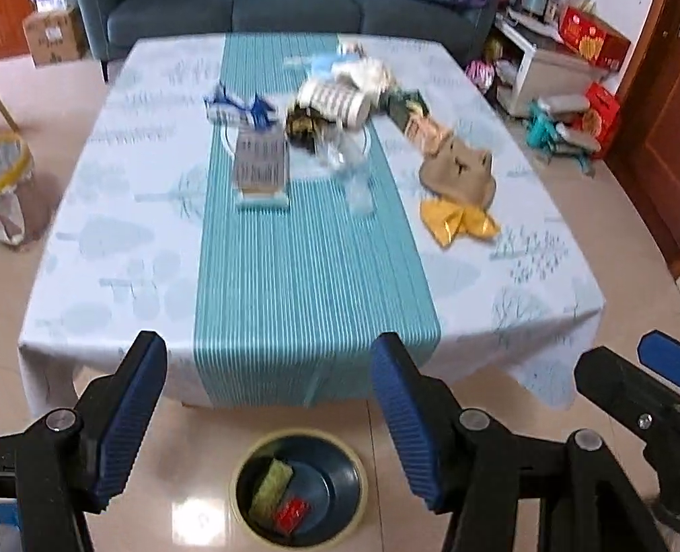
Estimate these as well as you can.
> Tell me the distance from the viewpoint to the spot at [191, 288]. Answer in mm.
425
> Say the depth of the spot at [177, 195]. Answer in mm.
497
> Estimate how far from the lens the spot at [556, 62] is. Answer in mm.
1835
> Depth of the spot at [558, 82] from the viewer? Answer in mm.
1946
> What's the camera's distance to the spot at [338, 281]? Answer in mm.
460
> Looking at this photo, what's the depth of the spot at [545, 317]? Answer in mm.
475
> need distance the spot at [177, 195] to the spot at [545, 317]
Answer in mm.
495
